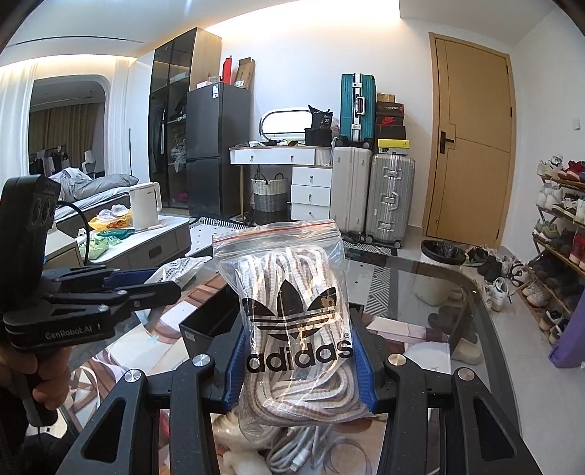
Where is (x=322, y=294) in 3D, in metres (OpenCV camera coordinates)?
(0.014, 0.026, 0.109)

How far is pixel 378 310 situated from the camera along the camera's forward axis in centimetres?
37.9

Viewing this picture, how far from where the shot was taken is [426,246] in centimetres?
112.2

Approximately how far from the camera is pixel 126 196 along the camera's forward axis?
1.570 meters

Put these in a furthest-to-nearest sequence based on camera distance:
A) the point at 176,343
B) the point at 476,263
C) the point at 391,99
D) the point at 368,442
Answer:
the point at 391,99 → the point at 476,263 → the point at 176,343 → the point at 368,442

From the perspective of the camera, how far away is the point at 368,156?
1738 mm

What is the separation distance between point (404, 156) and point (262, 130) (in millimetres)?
1464

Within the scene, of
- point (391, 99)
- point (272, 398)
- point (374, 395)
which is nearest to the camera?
point (374, 395)

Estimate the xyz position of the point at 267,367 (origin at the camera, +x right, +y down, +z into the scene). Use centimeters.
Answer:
(-1.1, 5.4, 8.9)

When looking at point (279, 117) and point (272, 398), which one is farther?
point (279, 117)

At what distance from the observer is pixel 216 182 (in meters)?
2.282

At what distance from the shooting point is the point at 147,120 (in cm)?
245.7

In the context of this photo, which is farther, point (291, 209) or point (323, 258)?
point (291, 209)

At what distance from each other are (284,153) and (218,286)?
5.732 feet

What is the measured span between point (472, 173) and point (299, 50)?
215.9cm

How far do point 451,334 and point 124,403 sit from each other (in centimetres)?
42.1

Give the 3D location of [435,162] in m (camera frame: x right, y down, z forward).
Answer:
(1.339, -0.736, 1.913)

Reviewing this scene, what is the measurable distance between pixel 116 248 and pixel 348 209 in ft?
5.418

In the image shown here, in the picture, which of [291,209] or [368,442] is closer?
[368,442]

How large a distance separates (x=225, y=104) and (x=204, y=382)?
250.0cm

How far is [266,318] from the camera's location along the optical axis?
0.102 metres

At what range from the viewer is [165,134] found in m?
2.469

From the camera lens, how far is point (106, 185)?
1.611m
